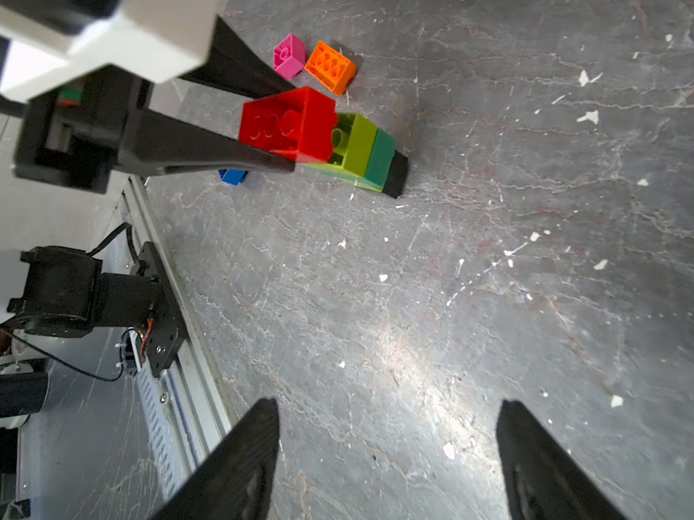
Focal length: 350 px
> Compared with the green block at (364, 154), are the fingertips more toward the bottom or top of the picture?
bottom
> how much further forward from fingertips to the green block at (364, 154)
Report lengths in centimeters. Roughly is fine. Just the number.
15
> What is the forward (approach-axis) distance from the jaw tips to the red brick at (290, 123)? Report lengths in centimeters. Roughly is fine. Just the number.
12
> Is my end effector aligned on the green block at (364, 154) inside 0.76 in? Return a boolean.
false
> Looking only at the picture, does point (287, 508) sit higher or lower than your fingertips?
lower
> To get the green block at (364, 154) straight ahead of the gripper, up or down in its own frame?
up
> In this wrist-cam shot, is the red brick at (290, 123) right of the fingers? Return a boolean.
false
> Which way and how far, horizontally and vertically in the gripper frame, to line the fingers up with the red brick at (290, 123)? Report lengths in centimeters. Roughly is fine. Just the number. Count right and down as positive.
(-6, -5)
